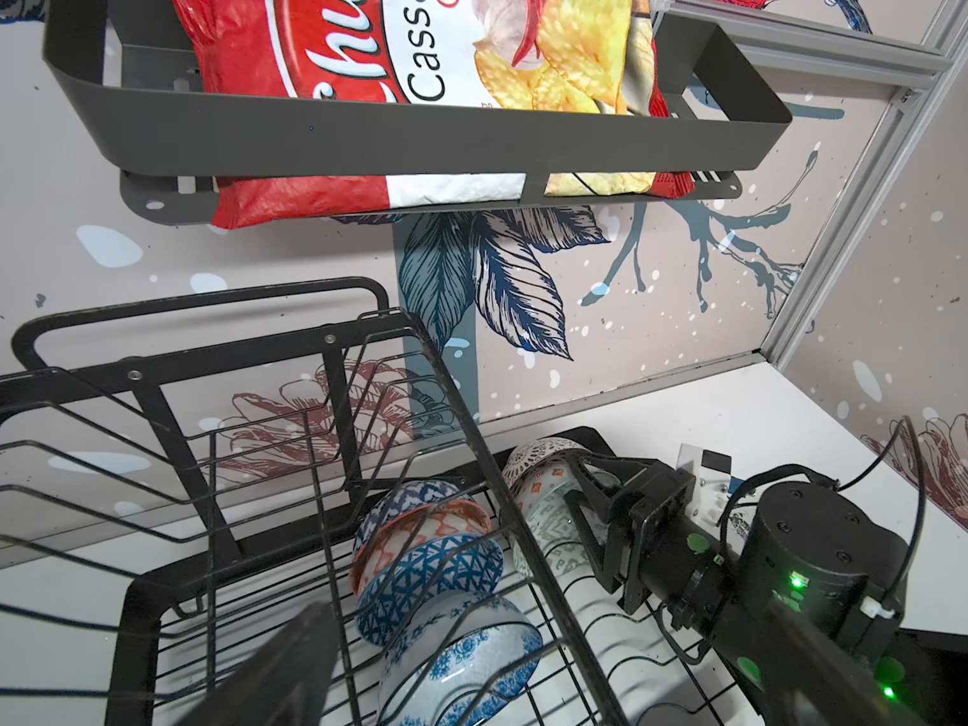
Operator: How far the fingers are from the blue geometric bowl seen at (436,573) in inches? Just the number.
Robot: 9.4
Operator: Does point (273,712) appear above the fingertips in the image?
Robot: no
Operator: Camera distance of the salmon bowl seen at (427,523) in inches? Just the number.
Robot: 12.6
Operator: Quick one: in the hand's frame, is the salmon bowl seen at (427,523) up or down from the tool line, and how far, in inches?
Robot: down by 5.9
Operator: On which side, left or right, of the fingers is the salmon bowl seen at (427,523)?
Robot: left
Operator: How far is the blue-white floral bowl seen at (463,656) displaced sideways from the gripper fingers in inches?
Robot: left by 1.9
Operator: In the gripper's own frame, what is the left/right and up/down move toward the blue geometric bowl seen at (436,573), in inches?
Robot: left by 2.9 / down by 6.6
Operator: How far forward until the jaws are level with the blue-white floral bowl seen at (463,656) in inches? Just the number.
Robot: 4.4
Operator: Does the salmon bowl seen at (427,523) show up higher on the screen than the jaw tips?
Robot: yes
